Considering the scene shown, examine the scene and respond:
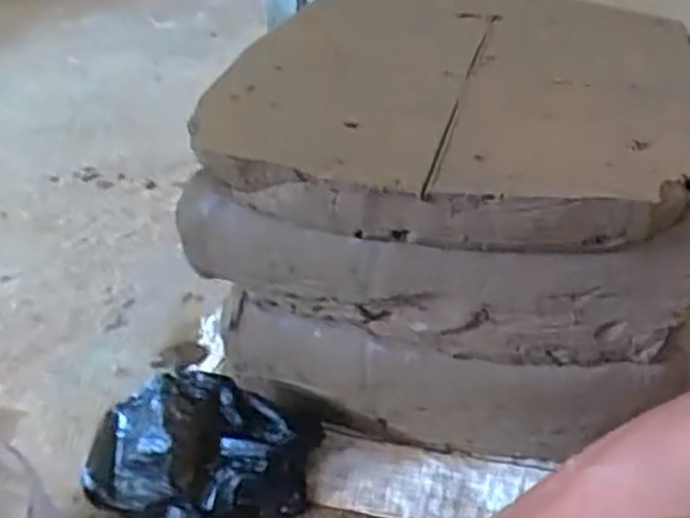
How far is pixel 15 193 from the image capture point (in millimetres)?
1216

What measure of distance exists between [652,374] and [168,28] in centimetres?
140.5

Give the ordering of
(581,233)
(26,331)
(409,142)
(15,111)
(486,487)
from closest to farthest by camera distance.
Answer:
(581,233)
(409,142)
(486,487)
(26,331)
(15,111)

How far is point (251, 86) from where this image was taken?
0.66 m

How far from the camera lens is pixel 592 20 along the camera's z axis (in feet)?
2.35

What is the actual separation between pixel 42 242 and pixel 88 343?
0.24 metres

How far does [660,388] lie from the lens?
58.4 centimetres

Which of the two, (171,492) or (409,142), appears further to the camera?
(171,492)

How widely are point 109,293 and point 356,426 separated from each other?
1.257 feet

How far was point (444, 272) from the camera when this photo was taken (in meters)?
0.57

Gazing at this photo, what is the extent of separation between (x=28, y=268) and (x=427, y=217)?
66.0 centimetres

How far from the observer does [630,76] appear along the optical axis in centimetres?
62.2

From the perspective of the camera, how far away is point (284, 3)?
1.27m

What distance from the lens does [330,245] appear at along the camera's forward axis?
0.60m

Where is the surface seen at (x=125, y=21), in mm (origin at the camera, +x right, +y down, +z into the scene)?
(-450, -502, 1718)

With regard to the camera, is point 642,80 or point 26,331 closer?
point 642,80

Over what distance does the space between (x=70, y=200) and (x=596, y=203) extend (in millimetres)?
858

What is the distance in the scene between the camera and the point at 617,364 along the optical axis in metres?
0.58

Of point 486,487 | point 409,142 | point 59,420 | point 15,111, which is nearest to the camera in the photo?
point 409,142

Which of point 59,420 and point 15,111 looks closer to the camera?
point 59,420

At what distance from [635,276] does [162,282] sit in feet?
2.02

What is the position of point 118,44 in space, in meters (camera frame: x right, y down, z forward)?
(-0.441, -0.432, 1.637)

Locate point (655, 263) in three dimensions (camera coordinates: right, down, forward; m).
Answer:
(0.212, 0.003, 0.515)
